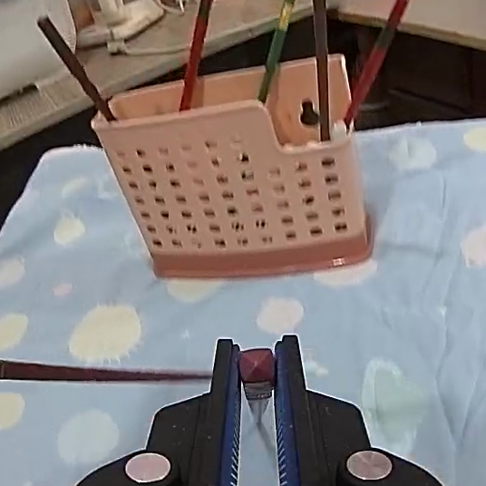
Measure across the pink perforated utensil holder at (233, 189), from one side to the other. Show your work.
Actual span ≈ 16.1 cm
Edge pixels: (213, 76), (249, 276)
Apparent span = √((249 - 213)² + (276 - 76)²) = 203 px
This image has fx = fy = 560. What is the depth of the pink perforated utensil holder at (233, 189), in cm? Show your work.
Distance from the camera = focal length × actual span / apparent span = 560 × 16.1 / 203 = 44.4 cm
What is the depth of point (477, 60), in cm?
86.5
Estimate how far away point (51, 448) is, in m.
0.345
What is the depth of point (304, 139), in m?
0.441
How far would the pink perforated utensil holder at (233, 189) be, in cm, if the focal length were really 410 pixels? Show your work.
Distance from the camera = focal length × actual span / apparent span = 410 × 16.1 / 203 = 32.5 cm
